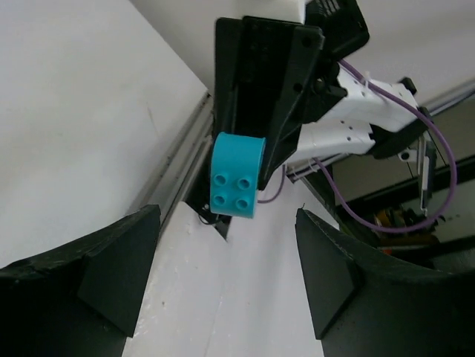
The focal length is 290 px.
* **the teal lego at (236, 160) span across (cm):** 3.1
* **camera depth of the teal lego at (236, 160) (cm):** 19.2
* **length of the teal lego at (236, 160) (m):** 0.056
